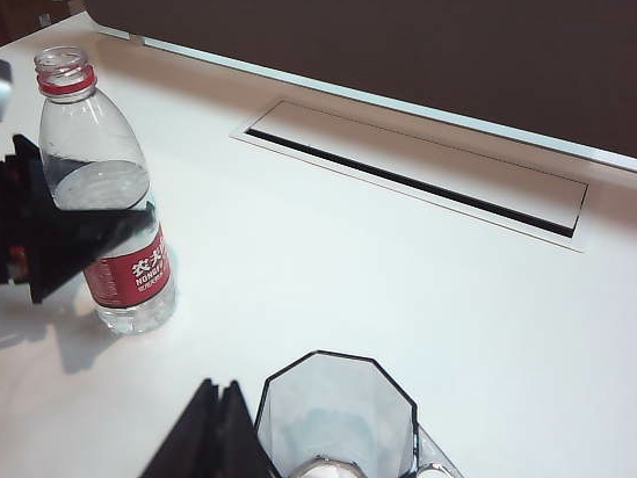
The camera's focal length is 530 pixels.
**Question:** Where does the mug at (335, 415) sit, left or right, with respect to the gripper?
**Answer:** right

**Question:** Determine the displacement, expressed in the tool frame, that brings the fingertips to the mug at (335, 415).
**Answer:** 4.4 centimetres right, 19.6 centimetres down, 14.1 centimetres forward

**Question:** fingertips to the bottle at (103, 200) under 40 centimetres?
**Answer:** yes

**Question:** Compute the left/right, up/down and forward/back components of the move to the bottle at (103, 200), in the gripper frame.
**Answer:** 10.2 centimetres left, 9.4 centimetres down, 21.9 centimetres forward

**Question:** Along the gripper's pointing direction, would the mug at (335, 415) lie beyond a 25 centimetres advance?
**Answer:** no

